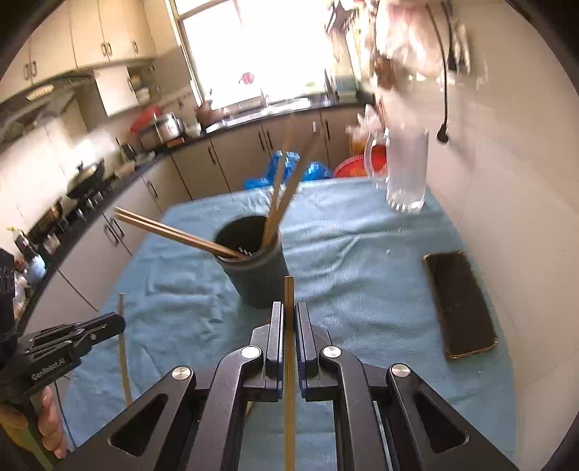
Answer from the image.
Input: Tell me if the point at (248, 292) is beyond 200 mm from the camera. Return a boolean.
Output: True
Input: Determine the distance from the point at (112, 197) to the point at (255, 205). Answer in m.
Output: Close to 0.974 m.
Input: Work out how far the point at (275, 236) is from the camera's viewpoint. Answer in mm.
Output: Looks like 239 mm.
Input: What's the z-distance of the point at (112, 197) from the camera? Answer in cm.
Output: I'd estimate 90.5 cm.
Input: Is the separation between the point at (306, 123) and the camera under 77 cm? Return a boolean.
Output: False
